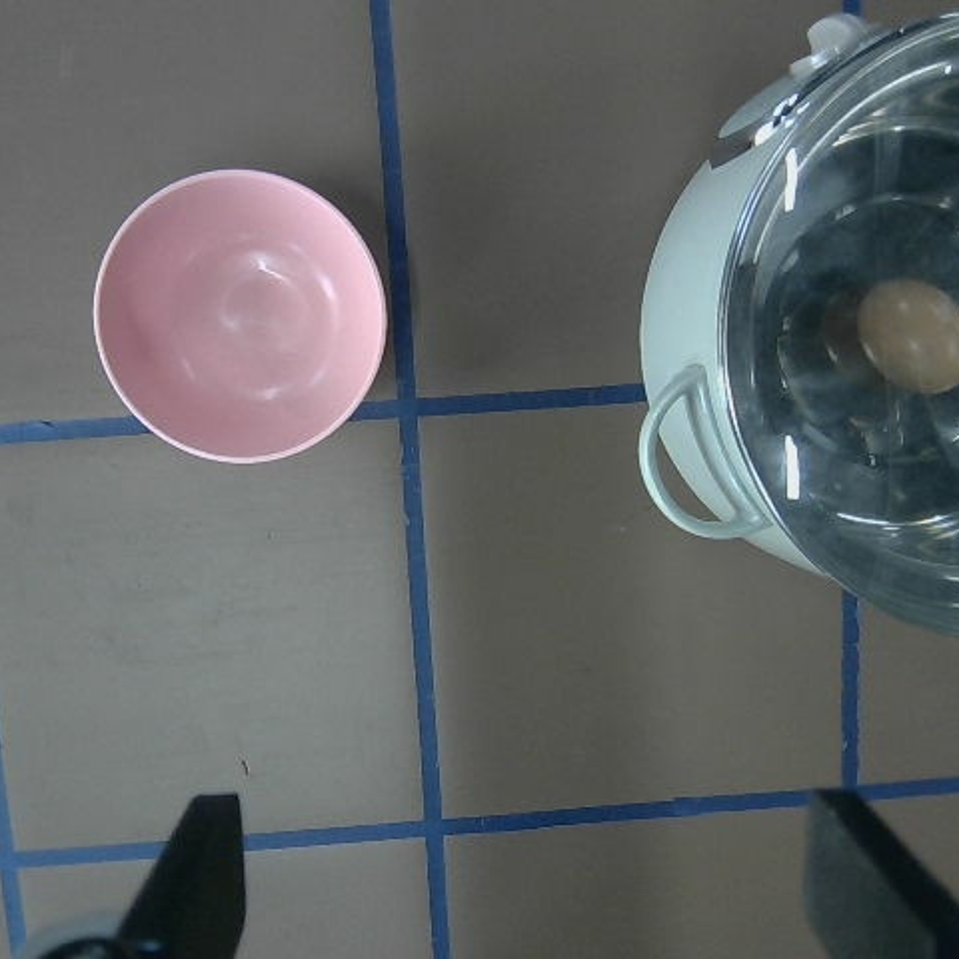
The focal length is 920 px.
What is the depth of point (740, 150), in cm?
40.0
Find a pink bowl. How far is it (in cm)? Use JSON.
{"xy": [238, 290], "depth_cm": 46.8}
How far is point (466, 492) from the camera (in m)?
0.498
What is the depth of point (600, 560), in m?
0.505
